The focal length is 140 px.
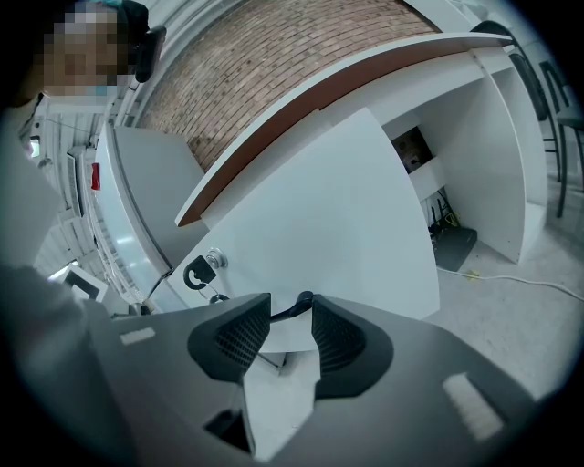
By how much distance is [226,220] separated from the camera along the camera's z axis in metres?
0.120

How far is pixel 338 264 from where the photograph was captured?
10.7cm

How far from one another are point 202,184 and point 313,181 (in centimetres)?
18.3

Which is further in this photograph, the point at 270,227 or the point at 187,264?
the point at 187,264

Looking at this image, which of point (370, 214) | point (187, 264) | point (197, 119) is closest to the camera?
point (370, 214)

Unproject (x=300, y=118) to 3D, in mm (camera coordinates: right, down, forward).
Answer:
(15, -173, 184)

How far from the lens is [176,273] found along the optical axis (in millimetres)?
151

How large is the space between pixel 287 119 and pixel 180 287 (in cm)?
28.5

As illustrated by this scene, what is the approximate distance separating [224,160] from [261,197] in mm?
116

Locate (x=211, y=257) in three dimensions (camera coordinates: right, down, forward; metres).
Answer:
(-0.078, 0.029, 0.123)

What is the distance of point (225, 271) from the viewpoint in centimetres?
12.8

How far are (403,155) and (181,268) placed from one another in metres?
0.965

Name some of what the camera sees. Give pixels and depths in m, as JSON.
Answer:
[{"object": "panel", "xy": [338, 211], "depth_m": 0.102}]

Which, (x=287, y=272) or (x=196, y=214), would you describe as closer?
(x=287, y=272)

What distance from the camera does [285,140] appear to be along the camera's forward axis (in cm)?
20.3

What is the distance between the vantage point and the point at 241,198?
0.248 meters

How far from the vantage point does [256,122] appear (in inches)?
5.83

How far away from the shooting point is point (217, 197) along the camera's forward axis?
26.1cm
